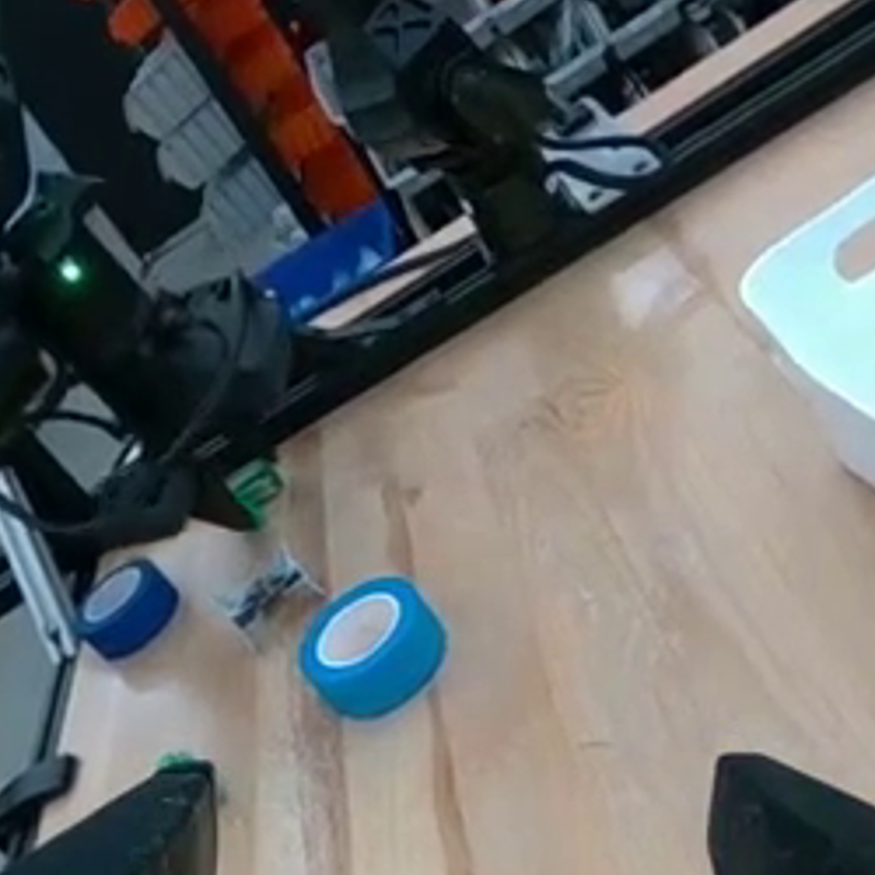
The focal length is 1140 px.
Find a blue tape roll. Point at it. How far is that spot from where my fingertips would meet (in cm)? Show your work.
Where the fingertips would meet: at (461, 803), depth ≈ 10.9 cm
Blue tape roll: at (372, 649), depth ≈ 47.7 cm
Forward = object depth - fingertip depth = 47.7 - 10.9 = 36.8 cm
Right of the fingertips ≈ -0.2 cm
Down from the fingertips ≈ -0.2 cm
Distance = sqrt(forward^2 + right^2 + down^2) = sqrt(36.8^2 + (-0.2)^2 + (-0.2)^2) = 36.8 cm
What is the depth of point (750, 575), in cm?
41.8
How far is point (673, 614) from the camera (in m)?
0.43
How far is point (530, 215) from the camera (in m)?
0.69
